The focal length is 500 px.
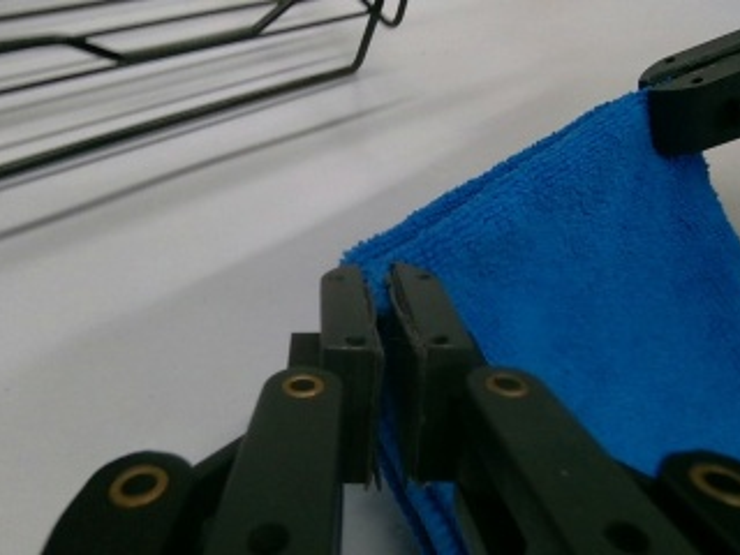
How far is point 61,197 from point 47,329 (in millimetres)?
50

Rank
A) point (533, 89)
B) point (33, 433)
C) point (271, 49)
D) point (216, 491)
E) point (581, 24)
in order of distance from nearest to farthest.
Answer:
point (216, 491) < point (33, 433) < point (271, 49) < point (533, 89) < point (581, 24)

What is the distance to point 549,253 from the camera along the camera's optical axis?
0.15 m

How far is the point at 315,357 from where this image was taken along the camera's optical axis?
8.5cm

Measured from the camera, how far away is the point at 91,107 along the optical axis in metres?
0.18

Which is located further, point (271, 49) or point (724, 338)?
point (271, 49)

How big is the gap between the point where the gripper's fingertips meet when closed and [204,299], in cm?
6.8

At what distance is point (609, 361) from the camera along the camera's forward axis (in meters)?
0.16

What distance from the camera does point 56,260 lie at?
0.486ft

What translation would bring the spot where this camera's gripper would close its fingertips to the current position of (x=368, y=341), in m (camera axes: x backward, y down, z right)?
(0.032, 0.004, 0.000)

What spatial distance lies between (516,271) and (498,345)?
2.1 cm

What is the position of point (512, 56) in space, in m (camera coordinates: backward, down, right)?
(-0.291, -0.125, 0.080)

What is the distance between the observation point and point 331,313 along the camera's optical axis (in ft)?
0.29

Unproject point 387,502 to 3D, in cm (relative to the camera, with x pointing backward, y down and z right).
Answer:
(-13.7, 6.1, 0.4)

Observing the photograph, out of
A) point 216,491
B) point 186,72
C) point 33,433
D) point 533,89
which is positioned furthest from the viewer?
point 533,89

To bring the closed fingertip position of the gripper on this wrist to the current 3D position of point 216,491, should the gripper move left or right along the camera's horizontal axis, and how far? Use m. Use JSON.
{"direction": "left", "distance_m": 0.019}

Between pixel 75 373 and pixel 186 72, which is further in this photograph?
pixel 186 72

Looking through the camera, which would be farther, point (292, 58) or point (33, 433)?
point (292, 58)

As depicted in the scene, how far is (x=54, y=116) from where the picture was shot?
0.584 feet

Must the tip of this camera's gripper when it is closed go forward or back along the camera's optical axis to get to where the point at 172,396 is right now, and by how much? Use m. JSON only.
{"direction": "forward", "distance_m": 0.023}

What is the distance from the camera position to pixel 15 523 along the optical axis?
0.11m

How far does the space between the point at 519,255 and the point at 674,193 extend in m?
0.09

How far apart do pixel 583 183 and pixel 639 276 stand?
4.0 centimetres

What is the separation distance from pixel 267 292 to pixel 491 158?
0.13 m

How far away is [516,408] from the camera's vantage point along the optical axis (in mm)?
67

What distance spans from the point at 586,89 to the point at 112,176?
25.5 centimetres

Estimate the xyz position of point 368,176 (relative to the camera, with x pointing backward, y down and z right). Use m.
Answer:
(-0.206, -0.041, -0.001)
